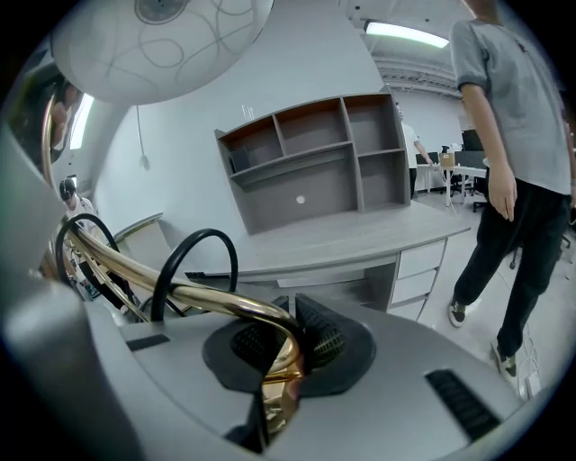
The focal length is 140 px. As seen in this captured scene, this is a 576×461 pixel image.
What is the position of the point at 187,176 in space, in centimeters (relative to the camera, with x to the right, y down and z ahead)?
(-76.7, -39.6, 83.7)

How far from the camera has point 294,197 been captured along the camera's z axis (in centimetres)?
75.3

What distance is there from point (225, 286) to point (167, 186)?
3.265ft

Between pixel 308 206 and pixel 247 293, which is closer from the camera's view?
pixel 247 293

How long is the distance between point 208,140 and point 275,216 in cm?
68.0

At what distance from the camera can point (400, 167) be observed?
52.3 centimetres

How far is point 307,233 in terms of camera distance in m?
0.565

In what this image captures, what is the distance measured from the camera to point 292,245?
1.662ft

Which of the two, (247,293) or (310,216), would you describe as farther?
(310,216)

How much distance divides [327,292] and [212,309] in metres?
0.782

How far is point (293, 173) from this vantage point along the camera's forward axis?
0.699 m

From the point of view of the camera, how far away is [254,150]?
67.6cm

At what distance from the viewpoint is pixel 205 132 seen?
0.693m

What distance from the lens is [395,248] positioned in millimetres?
321

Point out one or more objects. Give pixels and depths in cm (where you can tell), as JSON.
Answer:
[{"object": "globe", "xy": [162, 45]}, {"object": "brass tube", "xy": [216, 302], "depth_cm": 6.6}, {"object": "table", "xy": [360, 242], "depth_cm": 39.7}, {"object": "black cable", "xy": [184, 248]}]

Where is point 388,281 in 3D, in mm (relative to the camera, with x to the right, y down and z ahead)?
(376, 198, 440)

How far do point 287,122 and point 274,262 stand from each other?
0.678 m

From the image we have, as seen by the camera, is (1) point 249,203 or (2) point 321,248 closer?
(2) point 321,248
